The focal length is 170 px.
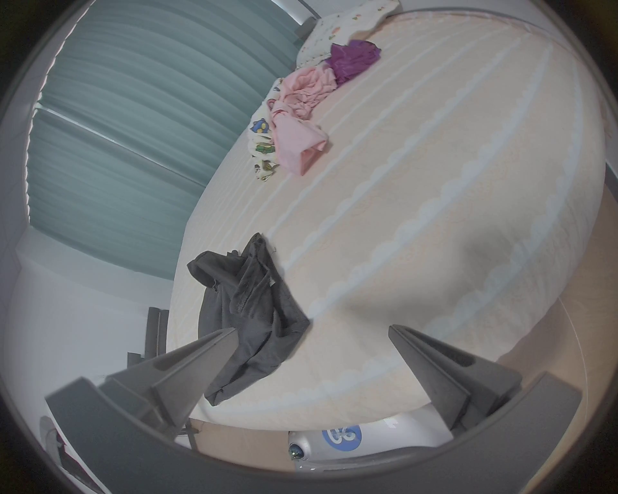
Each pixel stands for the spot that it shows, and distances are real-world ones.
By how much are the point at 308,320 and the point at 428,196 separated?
16.8 cm

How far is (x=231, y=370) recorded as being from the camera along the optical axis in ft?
0.615

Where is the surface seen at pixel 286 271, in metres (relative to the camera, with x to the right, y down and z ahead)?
(-0.029, 0.032, 0.218)

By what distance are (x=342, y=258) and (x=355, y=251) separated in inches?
0.60

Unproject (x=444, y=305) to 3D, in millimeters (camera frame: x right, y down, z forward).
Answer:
(98, 41, 96)

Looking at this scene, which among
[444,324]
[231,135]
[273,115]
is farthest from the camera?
[231,135]

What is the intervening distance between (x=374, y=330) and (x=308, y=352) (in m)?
0.074

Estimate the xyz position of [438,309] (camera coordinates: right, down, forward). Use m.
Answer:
(0.094, 0.045, 0.098)

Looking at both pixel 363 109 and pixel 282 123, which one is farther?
pixel 282 123

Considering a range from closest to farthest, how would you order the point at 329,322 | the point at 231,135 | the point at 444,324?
the point at 444,324, the point at 329,322, the point at 231,135

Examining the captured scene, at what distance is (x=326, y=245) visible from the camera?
0.187 metres

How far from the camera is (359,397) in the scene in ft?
0.365

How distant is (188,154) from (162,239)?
109.8 cm

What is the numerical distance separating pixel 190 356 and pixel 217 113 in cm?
169.2

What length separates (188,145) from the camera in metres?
1.131

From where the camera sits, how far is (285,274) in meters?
0.217

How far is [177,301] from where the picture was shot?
66.7 cm

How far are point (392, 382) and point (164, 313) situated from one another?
2697 millimetres

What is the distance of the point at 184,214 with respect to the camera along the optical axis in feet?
5.109

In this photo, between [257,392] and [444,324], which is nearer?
[444,324]

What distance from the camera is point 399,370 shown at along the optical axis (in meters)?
0.101

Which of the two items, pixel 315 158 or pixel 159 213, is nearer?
pixel 315 158

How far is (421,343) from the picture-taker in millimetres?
62
